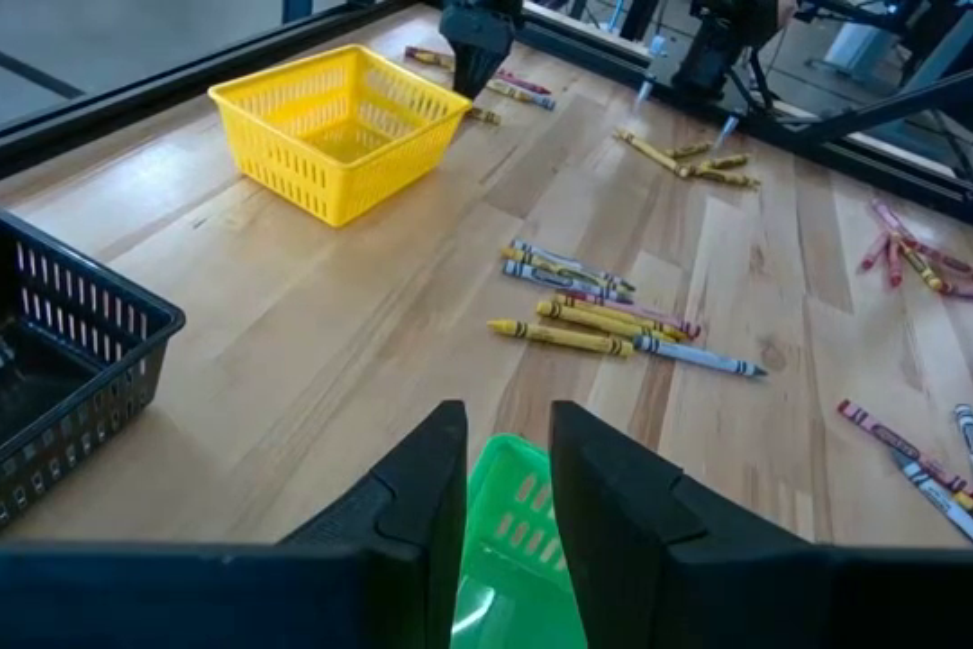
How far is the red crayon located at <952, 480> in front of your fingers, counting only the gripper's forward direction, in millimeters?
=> Around 198 mm
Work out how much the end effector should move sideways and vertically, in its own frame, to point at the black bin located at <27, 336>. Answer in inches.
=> Left by 8.4 in, down by 1.6 in
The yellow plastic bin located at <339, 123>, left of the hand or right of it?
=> Left
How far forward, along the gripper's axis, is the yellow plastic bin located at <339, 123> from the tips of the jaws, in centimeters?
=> Around 40.0 cm
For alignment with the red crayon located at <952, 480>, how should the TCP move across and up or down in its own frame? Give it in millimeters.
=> Right by 283 mm, down by 148 mm
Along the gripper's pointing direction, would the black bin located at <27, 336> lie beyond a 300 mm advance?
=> No
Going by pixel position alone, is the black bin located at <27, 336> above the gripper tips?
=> Yes
